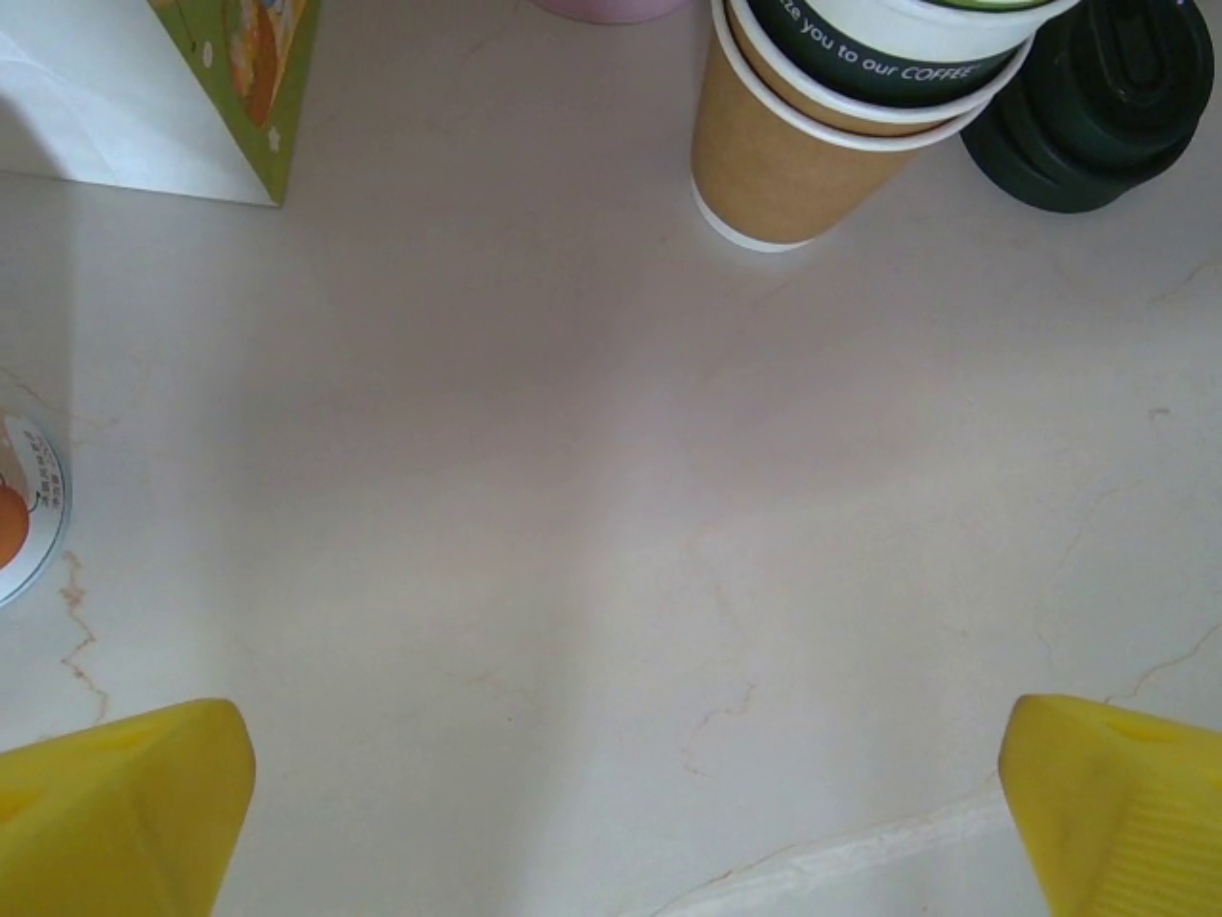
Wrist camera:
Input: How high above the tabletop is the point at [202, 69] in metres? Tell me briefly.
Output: Measured up from the tabletop, the point at [202, 69] is at 0.07 m.
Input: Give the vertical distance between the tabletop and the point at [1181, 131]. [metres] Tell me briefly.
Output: Measured up from the tabletop, the point at [1181, 131] is at 0.04 m.
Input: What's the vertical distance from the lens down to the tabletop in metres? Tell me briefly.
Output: The camera is 0.26 m above the tabletop.
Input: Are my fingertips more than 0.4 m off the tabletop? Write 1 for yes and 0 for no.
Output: 0.
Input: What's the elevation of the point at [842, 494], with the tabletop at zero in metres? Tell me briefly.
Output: Measured up from the tabletop, the point at [842, 494] is at 0.00 m.
